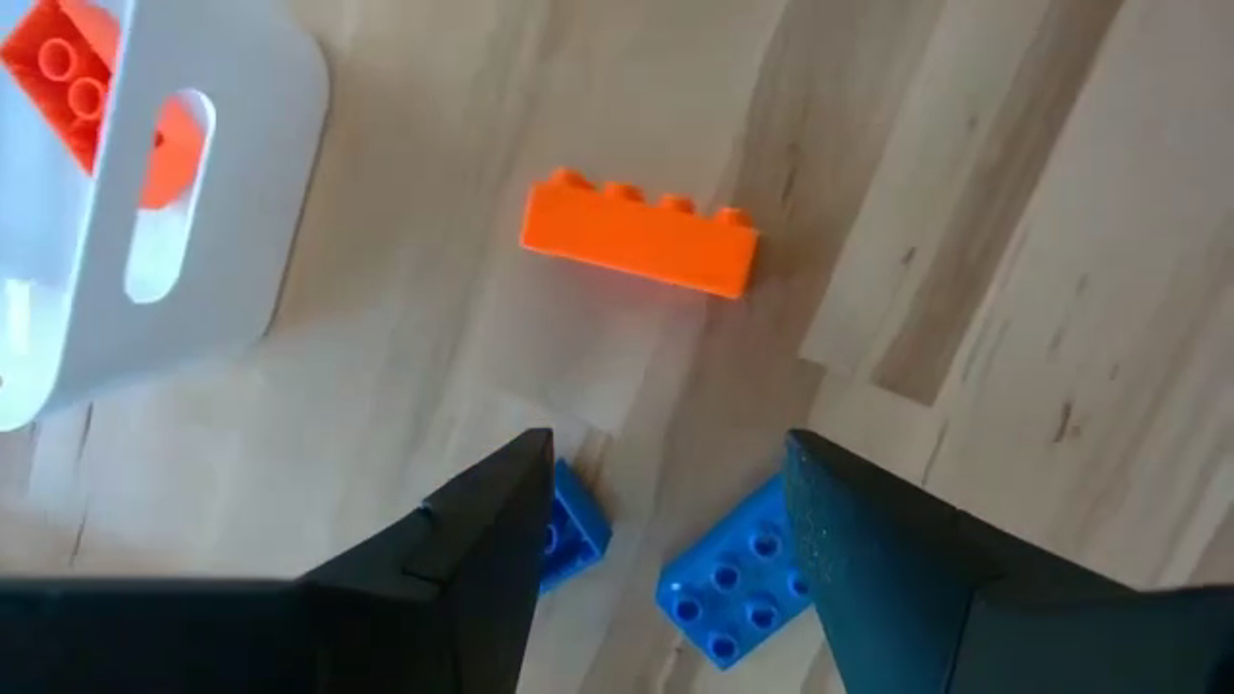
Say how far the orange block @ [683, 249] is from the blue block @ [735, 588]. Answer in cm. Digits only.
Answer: 10.4
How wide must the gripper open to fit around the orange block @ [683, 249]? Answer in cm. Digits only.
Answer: 1.9
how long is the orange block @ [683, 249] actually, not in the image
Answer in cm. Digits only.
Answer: 6.5
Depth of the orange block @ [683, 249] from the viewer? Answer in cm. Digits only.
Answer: 17.3
